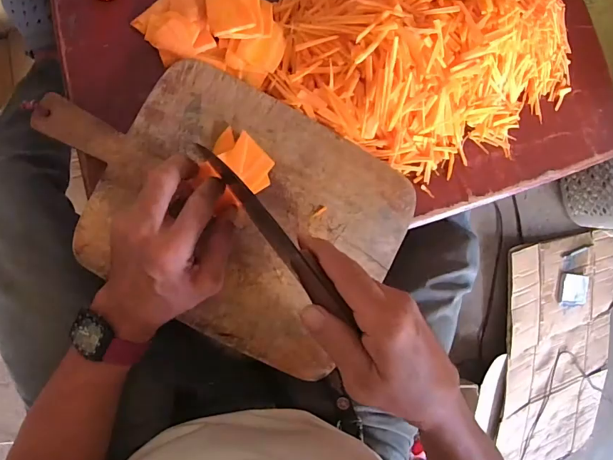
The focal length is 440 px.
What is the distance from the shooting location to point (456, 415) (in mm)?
308

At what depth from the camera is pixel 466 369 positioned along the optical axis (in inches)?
40.19

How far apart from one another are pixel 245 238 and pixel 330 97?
0.166m

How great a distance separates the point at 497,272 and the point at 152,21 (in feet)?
3.188

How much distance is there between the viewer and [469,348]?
105.6cm

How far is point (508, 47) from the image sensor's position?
0.445 meters

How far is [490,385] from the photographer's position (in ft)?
3.234

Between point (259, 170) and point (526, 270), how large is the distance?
0.899m

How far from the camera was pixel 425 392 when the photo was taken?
287 millimetres

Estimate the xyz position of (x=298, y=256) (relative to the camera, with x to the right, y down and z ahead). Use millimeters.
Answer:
(-5, 18, 300)

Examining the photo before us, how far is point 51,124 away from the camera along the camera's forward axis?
0.366 metres

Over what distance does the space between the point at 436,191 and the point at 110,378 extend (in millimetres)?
399

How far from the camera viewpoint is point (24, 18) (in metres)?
0.574

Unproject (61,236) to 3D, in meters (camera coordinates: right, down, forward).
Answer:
(-0.257, 0.009, 0.410)

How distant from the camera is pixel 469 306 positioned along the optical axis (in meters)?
1.055

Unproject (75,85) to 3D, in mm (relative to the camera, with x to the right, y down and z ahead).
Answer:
(-232, -150, 385)

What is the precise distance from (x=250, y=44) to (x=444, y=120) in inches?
9.01

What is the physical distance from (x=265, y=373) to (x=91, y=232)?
9.39 inches
